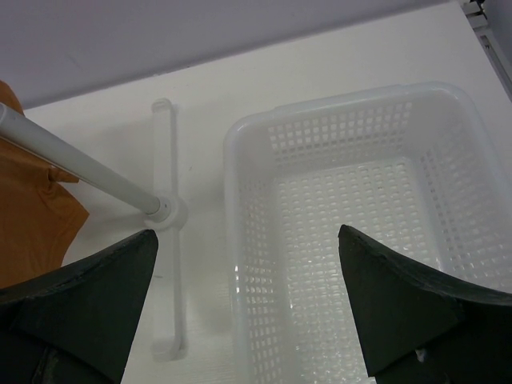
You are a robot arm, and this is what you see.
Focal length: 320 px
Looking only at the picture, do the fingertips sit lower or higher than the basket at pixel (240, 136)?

lower

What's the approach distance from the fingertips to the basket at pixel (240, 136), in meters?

0.197 m

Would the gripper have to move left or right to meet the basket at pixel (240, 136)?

left

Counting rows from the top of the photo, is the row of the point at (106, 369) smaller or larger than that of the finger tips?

larger

